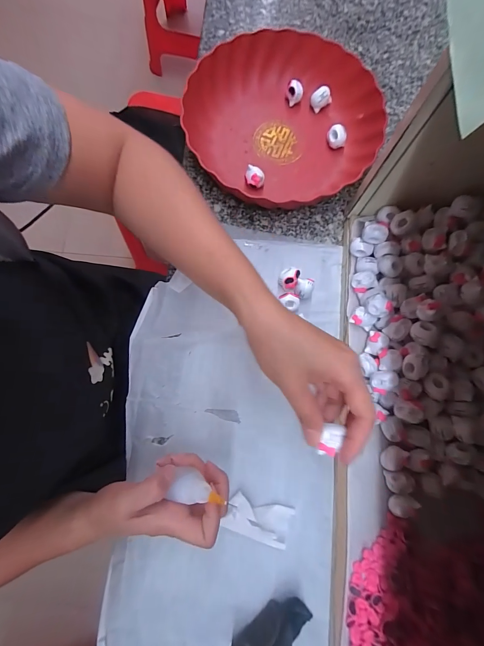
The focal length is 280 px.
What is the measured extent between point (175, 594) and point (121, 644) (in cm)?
6.1

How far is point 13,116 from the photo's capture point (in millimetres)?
181

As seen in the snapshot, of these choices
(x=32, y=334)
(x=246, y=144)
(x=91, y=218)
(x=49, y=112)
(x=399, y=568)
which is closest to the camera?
(x=49, y=112)

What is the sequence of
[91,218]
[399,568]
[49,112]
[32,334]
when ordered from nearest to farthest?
[49,112], [32,334], [399,568], [91,218]

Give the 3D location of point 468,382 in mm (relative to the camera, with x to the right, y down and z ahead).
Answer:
(221, 60, 273)

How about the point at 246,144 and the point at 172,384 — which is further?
the point at 246,144

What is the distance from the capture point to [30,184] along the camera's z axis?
0.676ft

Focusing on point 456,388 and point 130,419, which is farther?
point 130,419

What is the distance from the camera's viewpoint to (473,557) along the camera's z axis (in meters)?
0.25

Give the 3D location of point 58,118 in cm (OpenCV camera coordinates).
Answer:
(-12.8, -14.0, 20.1)

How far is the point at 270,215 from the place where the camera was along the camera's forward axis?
373 millimetres

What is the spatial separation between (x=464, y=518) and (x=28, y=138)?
48.3cm

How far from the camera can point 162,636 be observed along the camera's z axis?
0.833 feet

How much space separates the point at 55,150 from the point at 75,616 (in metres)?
1.42

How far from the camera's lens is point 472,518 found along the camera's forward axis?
0.873 ft

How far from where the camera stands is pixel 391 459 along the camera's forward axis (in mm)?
276

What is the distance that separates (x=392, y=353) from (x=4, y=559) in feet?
1.37

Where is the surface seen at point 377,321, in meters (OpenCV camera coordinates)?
(0.148, 0.000, 0.308)

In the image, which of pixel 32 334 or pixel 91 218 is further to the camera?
pixel 91 218

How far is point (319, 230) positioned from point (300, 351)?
0.787 feet

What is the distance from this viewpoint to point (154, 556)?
0.892 feet

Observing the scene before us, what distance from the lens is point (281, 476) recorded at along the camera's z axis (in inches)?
11.38

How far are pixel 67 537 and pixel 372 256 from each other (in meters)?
0.41
